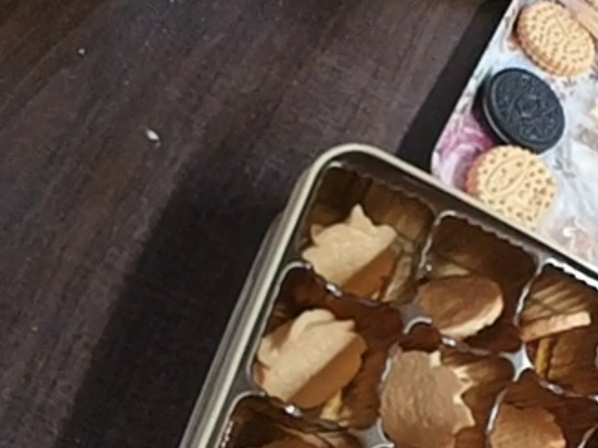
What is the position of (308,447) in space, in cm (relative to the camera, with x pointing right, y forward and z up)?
(0.2, 18.8, -7.1)

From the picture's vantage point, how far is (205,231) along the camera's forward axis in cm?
24.2

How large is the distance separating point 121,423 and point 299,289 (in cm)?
8.4

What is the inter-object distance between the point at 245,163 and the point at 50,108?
0.09 m

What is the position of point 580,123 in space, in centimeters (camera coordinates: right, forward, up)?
(14.6, 29.7, 5.6)

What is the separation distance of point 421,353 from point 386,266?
0.03 m

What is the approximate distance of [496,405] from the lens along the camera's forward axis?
196 mm

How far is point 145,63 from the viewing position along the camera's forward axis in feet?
0.85

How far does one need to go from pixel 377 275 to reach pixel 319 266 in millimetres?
23

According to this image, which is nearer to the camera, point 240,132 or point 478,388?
point 478,388

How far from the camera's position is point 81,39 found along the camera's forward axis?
25.7 cm

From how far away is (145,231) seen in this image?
0.24 metres

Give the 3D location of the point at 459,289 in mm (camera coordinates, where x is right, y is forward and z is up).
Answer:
(60, 222, -24)

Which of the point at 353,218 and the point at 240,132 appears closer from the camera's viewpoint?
the point at 353,218

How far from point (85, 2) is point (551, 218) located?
0.23 m

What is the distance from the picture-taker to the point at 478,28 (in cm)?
31.5

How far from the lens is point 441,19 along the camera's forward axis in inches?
12.21

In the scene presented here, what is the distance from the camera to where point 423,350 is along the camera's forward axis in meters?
0.21

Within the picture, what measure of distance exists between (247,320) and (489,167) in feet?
0.48

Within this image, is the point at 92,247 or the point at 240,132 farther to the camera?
the point at 240,132

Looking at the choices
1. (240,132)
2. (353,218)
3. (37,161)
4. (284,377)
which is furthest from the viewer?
(240,132)

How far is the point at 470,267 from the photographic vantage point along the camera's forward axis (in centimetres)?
22.5

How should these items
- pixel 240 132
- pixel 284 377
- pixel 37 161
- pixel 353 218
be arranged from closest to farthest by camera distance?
1. pixel 284 377
2. pixel 353 218
3. pixel 37 161
4. pixel 240 132
